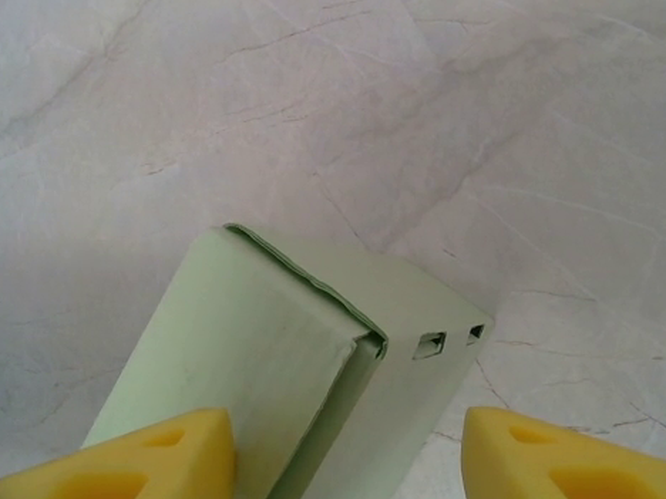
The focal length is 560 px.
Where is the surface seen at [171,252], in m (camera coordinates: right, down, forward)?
(-0.069, 0.001, 0.241)

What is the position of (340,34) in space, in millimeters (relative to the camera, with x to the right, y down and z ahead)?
(3, -84, 215)

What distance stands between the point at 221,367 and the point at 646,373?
0.129 metres

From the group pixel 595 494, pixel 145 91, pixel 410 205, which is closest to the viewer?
pixel 595 494

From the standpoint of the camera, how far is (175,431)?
8.3 cm

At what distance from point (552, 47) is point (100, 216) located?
0.205 meters

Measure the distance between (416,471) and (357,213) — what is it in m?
0.091

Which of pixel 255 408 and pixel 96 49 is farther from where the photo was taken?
pixel 96 49

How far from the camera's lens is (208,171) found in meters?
0.237

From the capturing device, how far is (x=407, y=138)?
200 millimetres

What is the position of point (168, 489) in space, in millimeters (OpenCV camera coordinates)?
(-19, 28, 66)

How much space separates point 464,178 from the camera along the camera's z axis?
0.623 ft

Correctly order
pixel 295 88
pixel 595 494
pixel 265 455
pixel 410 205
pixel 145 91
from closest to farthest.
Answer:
1. pixel 595 494
2. pixel 265 455
3. pixel 410 205
4. pixel 295 88
5. pixel 145 91

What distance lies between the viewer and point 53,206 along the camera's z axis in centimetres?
27.5

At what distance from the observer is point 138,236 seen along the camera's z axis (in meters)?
0.250

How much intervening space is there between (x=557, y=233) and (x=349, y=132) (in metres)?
0.083

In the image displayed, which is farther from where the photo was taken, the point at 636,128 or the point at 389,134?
the point at 389,134

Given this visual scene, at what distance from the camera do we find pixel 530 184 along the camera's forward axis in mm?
181

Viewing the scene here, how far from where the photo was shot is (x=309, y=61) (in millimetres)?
220

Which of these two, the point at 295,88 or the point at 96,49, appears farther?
the point at 96,49

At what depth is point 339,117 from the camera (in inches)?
8.36

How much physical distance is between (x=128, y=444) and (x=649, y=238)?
0.153m

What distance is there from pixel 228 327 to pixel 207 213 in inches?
5.63
